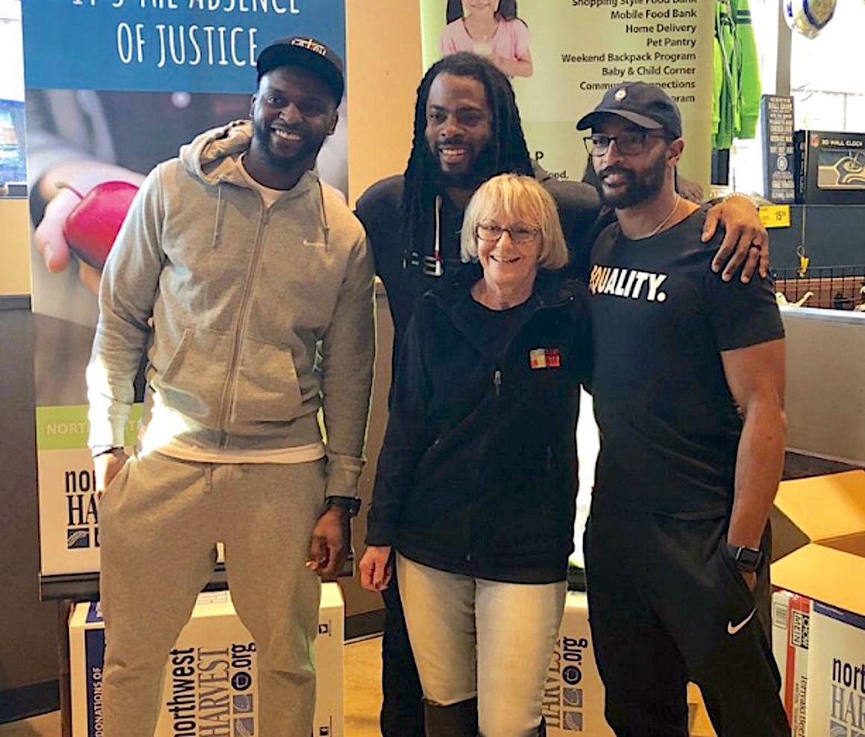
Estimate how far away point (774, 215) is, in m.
4.57
